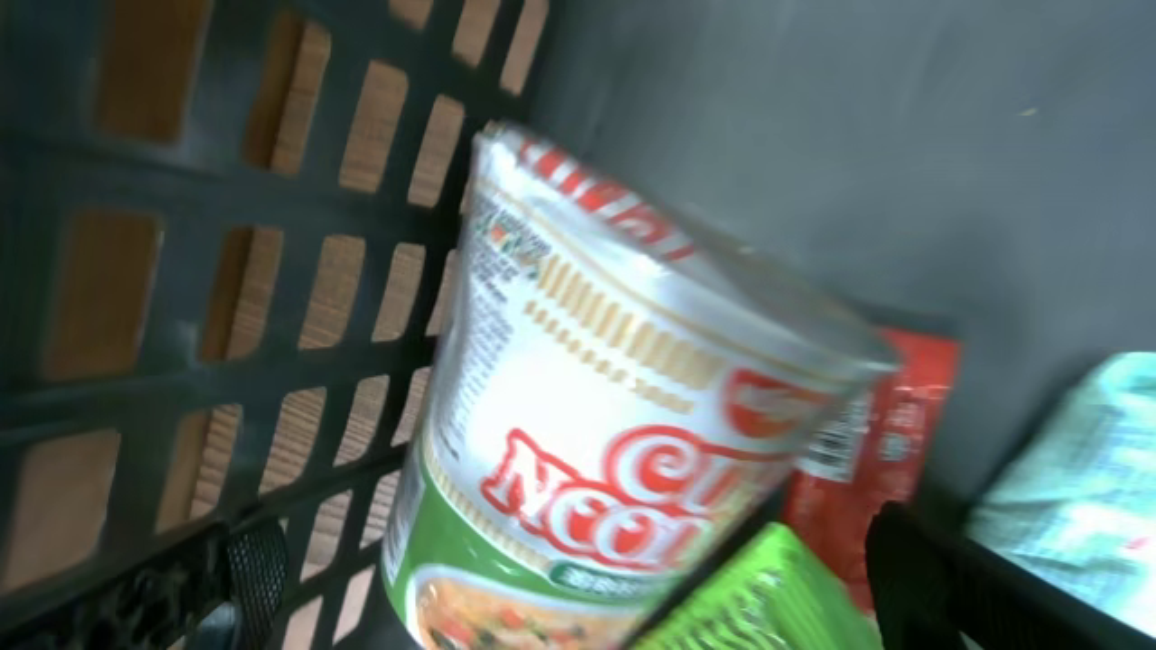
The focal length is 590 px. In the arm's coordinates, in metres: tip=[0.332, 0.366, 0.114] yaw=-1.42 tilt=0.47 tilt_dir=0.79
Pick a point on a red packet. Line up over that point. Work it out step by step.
Red packet: pixel (860, 466)
Where the gripper would land: (593, 508)
Error right in the picture ≈ 0.056 m
Error up in the picture ≈ -0.009 m, ignoring height (the point only appears above the landing spot because of the viewpoint)
Picture right, in the arm's axes = (cos(yaw), sin(yaw)) = (cos(-1.42), sin(-1.42)) = (0.150, -0.989)
Picture up, in the arm's axes = (-sin(yaw), cos(yaw)) = (0.989, 0.150)
Move = error right · picture right + error up · picture up = 0.056 · (0.150, -0.989) + (-0.009) · (0.989, 0.150) = (-0.001, -0.057) m
Goal = tip + move = (0.332, 0.366) + (-0.001, -0.057) = (0.331, 0.309) m
Length of the move = √((-0.001)² + (-0.057)²) = 0.057 m
Lined up before moving (within 0.02 m)? 0.057 ≥ 0.02, so no
